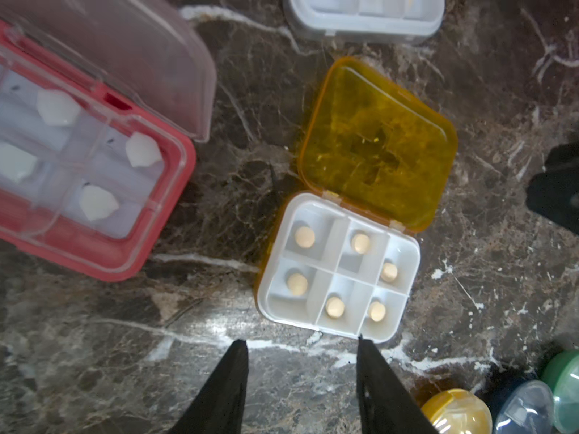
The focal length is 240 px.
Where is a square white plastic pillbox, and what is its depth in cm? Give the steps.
Location: (341, 273)
Edges: (320, 330), (359, 215)
Size in pixels = √((359 − 320)² + (330 − 215)²) = 121 px
Real size ≈ 6.5 cm
Depth = focal length × real size ÷ size in pixels = 240 × 6.5 ÷ 121 = 12.9 cm
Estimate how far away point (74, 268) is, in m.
0.096
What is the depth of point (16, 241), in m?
0.090
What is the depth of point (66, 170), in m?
0.101
